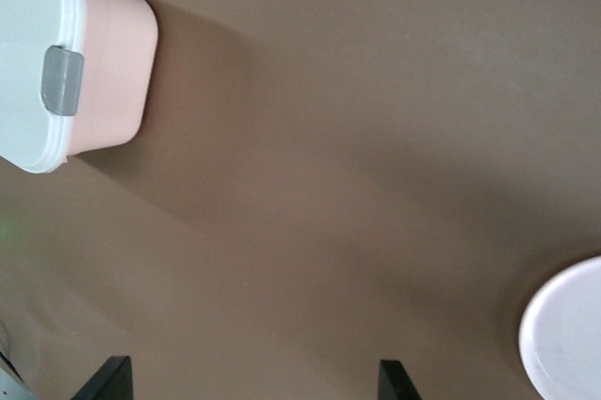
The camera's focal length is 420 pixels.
- Find how much the box at <18, 52> is above or below the end effector axis, per the wrist camera. I need it in metres. Count down as positive.
= -0.196
- Would lining up on the box at <18, 52> mean heading right?
= no
- what sideways move puts the gripper in line with the white plate at <588, 345> (metres)? Use signs: + is right.
= +0.298
